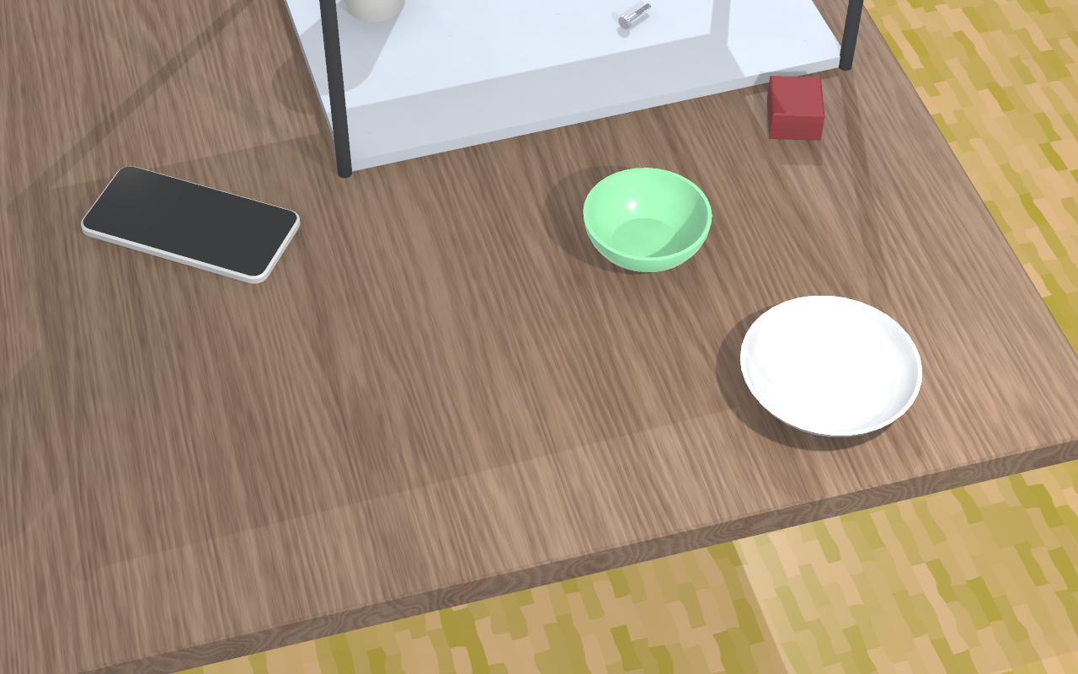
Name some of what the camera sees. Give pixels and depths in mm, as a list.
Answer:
- bolt (627,20): 1585 mm
- block (795,108): 1506 mm

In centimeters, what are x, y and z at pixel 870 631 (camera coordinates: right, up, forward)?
(34.2, -30.4, 192.3)

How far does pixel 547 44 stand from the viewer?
5.185 feet

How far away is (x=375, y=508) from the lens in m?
1.284

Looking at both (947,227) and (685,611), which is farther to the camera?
(685,611)

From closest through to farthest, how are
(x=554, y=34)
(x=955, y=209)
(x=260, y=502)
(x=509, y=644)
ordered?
(x=260, y=502) < (x=955, y=209) < (x=554, y=34) < (x=509, y=644)

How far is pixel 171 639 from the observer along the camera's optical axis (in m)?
1.216

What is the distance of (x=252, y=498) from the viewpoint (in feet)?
4.228

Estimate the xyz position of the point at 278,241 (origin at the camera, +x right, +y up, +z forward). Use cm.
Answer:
(-20.1, 7.4, 143.5)

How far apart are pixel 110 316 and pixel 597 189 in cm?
38.1

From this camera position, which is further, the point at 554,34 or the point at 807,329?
the point at 554,34

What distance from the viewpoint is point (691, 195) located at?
1442mm

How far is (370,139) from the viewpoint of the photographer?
1504 mm

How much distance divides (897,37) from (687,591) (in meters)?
0.945

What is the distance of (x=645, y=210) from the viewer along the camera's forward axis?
4.790ft

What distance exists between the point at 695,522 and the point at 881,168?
38.6 centimetres

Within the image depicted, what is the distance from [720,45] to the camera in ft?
5.186

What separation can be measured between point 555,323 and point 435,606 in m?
0.249
